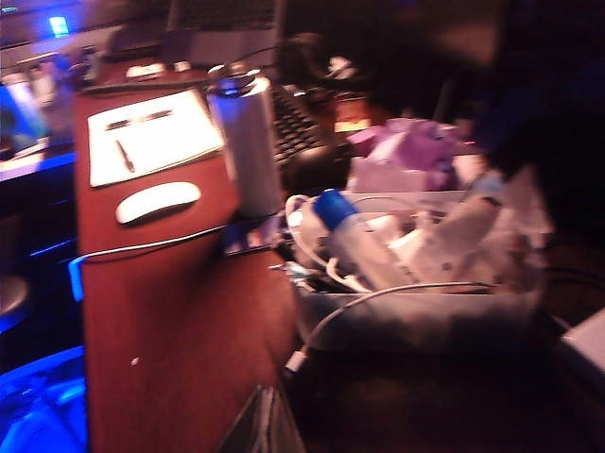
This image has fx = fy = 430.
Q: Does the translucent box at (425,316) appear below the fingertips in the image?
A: no
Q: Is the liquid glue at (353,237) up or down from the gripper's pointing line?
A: down
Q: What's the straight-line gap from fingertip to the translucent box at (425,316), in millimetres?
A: 307
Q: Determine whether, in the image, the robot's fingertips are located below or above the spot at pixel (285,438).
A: above
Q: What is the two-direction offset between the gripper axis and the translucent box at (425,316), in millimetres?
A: right 108, down 184
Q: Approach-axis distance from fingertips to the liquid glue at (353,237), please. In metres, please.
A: 0.290
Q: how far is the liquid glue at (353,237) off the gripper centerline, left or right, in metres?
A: right 0.047
